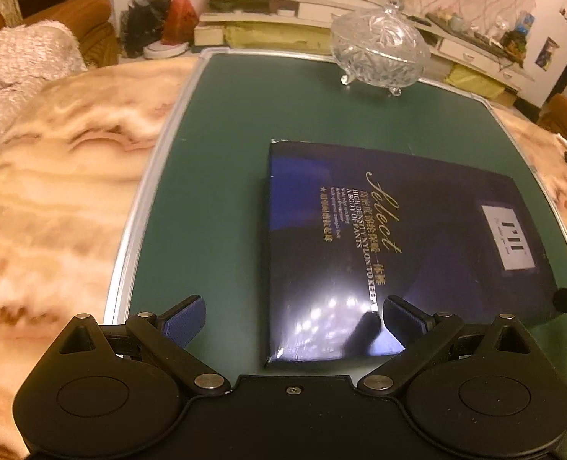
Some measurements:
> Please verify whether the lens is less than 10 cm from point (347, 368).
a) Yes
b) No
b)
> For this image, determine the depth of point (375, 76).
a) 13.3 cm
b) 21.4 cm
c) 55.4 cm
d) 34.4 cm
d)
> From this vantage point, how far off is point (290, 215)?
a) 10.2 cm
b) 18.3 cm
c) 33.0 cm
b)
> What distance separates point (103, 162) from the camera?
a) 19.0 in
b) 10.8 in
b)
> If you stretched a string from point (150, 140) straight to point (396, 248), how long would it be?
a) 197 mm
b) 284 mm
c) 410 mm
b)
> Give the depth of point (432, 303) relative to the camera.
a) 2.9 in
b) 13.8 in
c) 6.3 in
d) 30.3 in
c)
